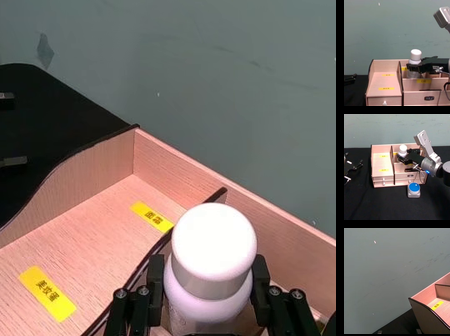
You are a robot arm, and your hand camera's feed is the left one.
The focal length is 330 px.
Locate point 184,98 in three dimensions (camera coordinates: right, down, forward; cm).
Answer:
(2.5, -10.1, 47.9)

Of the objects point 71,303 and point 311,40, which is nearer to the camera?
point 71,303

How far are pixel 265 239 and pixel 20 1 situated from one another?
70.9cm

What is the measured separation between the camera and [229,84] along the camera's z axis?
1.361ft

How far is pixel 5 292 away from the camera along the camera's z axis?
0.23 meters

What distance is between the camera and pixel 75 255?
25.7 cm

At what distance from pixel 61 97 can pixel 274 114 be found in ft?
1.40

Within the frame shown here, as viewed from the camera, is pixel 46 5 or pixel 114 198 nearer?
pixel 114 198

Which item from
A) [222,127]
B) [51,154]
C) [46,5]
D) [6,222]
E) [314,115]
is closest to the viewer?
[6,222]

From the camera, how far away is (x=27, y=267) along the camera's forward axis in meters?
0.25

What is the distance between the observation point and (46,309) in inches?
8.73

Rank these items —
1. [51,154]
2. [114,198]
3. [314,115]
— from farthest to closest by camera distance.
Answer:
[51,154] → [314,115] → [114,198]

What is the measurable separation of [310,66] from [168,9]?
20.9 centimetres

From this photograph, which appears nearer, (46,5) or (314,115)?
(314,115)

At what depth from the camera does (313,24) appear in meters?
0.32

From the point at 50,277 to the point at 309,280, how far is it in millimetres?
191

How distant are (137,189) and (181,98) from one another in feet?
0.68

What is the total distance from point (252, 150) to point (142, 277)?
0.27 m

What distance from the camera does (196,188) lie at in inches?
11.20

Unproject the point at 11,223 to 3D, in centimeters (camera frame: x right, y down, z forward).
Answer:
(-11.7, 4.1, 25.4)

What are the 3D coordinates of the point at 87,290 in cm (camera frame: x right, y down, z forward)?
(-5.6, 8.6, 23.4)

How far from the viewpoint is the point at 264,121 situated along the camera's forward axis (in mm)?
400

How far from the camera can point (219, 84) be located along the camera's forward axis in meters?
0.42
